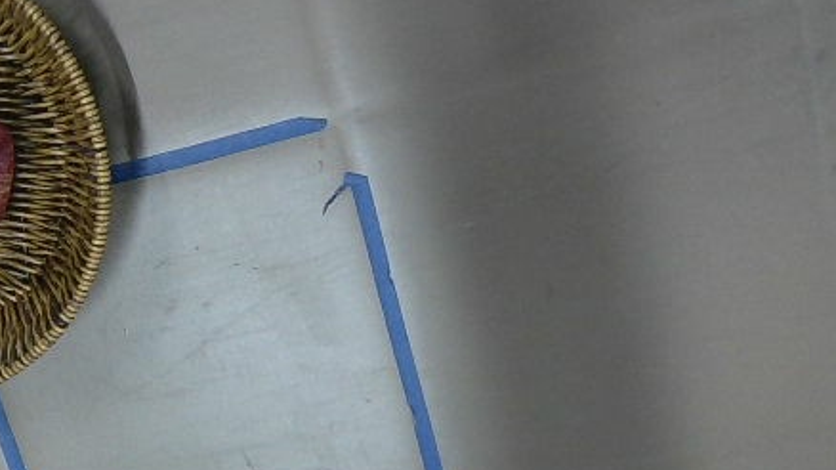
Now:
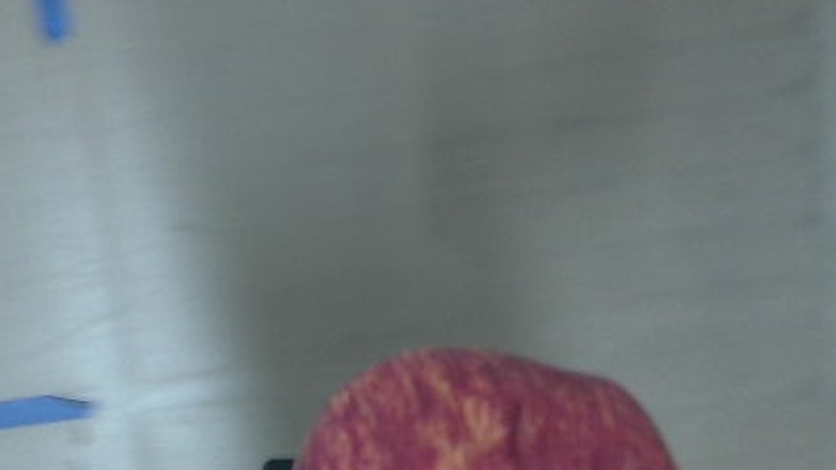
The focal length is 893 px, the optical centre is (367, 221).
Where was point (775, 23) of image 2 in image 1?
out of view
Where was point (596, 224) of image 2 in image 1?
out of view
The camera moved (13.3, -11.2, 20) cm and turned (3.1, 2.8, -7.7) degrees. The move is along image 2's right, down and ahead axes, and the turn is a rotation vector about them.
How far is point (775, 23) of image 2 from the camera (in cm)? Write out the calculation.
Same point in image 1: out of view, so can't triangulate
Depth ≈ 23.7 cm
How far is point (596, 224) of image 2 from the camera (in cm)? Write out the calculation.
Same point in image 1: out of view, so can't triangulate
Depth ≈ 24.9 cm
